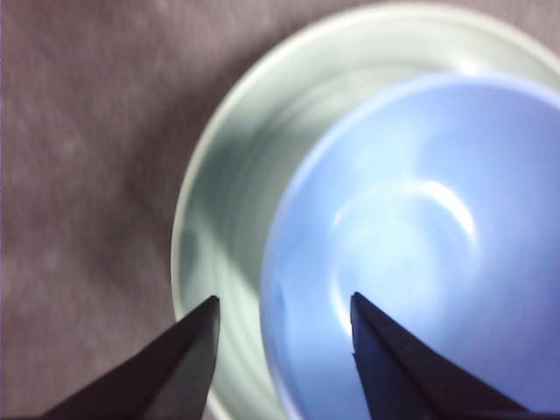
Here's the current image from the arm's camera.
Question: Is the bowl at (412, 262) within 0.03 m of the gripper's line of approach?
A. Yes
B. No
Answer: B. No

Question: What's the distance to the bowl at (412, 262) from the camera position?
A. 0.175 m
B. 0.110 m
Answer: A. 0.175 m

